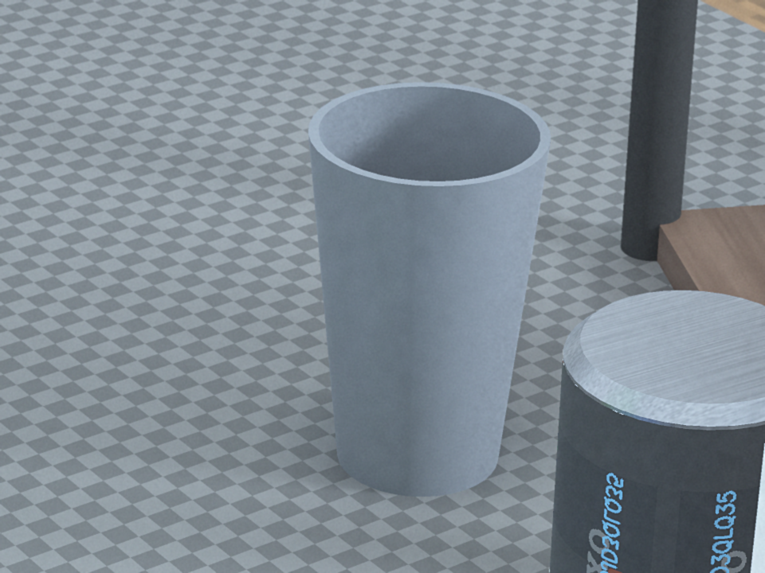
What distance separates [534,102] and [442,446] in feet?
0.954

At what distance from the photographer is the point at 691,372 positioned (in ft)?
2.537

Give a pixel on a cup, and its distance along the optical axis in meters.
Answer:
(424, 274), 0.906 meters

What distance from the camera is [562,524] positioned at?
798 mm

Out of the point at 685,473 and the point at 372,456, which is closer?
the point at 685,473

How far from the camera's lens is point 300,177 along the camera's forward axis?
3.743 feet

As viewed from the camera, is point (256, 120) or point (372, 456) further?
point (256, 120)

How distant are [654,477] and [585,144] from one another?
0.416 metres

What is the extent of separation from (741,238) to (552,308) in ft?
0.236

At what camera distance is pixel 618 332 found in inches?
31.12

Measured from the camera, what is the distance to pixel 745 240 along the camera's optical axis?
42.30 inches

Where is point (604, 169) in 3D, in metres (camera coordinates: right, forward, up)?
(0.081, 1.153, 0.043)

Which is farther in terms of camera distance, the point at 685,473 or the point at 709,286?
the point at 709,286

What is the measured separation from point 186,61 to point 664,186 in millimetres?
236

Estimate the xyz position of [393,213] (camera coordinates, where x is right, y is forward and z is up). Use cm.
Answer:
(0.3, 89.6, 2.1)

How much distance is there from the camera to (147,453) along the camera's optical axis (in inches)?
38.11

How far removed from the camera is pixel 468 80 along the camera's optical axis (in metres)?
1.219

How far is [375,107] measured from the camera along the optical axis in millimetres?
947
